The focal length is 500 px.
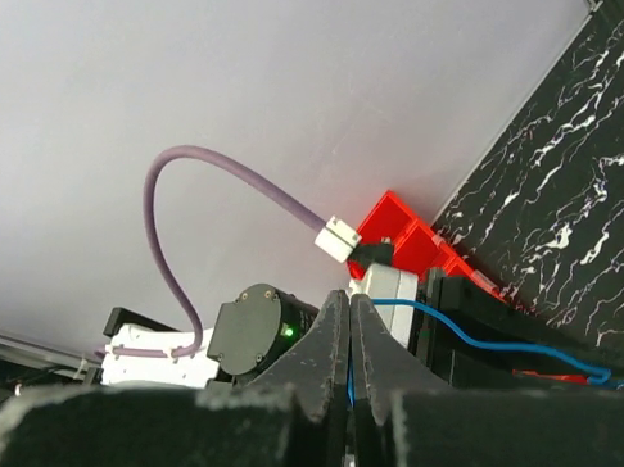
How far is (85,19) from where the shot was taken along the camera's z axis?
2.182ft

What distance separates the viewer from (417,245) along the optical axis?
2.691 ft

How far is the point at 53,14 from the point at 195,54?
0.176 m

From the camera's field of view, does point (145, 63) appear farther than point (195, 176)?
No

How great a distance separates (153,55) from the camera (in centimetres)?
70.7

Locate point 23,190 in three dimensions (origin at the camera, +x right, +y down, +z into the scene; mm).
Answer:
(-404, -61, 739)

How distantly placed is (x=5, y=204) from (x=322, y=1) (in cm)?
53.8

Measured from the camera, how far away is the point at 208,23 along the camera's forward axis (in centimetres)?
70.7

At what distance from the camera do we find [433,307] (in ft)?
0.880

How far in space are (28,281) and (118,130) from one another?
278 millimetres

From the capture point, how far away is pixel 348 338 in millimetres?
104

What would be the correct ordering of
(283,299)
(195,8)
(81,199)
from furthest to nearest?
(81,199) → (195,8) → (283,299)

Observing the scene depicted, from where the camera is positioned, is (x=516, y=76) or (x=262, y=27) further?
(x=516, y=76)

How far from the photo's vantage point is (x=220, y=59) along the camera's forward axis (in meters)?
0.733

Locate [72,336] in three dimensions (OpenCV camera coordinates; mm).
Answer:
(-396, 172, 867)

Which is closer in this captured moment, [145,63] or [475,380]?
[475,380]

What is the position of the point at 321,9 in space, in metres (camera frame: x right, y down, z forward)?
(0.015, -0.331, 0.740)

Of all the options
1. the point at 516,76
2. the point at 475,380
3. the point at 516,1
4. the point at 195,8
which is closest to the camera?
the point at 475,380

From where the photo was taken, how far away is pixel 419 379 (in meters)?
0.083

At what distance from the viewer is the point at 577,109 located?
0.745 metres

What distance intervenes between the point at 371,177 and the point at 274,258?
0.227m

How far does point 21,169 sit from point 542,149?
0.768m

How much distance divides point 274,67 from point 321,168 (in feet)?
0.609
